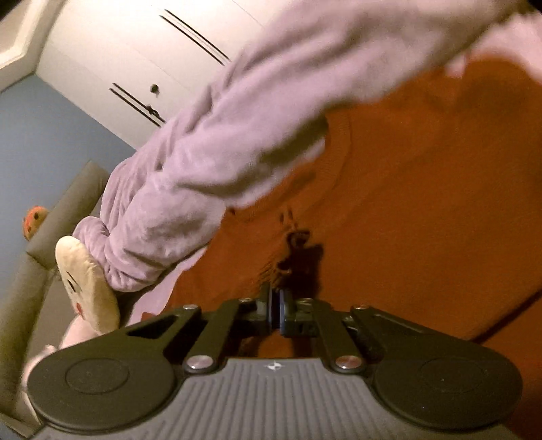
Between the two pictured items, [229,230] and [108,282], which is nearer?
[229,230]

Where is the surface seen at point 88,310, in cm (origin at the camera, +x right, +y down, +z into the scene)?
(-46.3, 20.5, 47.8)

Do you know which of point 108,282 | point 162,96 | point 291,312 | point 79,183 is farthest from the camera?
point 162,96

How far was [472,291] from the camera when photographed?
93 mm

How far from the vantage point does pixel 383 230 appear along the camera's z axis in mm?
154

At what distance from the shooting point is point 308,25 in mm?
234

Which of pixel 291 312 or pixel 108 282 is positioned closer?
pixel 291 312

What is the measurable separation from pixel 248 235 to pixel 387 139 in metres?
0.174

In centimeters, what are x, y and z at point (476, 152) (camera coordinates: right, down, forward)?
(13.2, -5.0, 12.2)

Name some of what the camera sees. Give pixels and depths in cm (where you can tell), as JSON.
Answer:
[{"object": "folded sleeve", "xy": [276, 264]}, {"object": "sweater", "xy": [423, 190], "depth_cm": 14.4}]

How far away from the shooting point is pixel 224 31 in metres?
1.434

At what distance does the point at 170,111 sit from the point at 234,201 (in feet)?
6.671

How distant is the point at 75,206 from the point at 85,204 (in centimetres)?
8.3

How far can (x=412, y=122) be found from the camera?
17.8 centimetres

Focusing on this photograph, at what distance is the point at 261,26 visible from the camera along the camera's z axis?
1.410 m

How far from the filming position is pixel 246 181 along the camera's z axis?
0.307m

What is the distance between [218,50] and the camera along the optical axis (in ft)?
5.055

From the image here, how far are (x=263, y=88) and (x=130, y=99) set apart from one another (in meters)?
2.181
